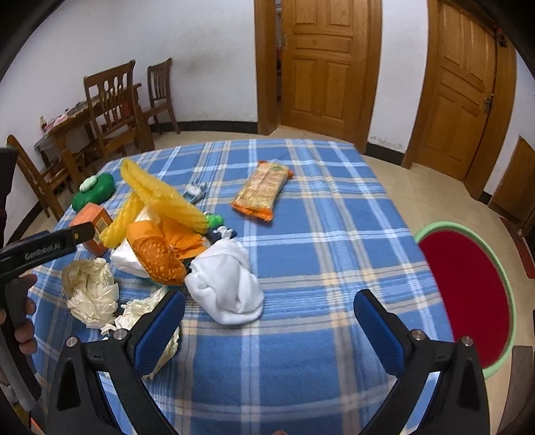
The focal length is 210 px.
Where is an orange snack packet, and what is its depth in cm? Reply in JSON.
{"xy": [255, 200], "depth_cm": 21.5}
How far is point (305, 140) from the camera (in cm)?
36.8
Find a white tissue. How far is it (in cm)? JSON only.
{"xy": [134, 309], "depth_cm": 11.7}
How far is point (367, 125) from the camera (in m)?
1.358
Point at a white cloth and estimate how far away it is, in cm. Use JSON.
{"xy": [220, 283], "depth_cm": 11.9}
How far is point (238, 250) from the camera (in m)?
0.150
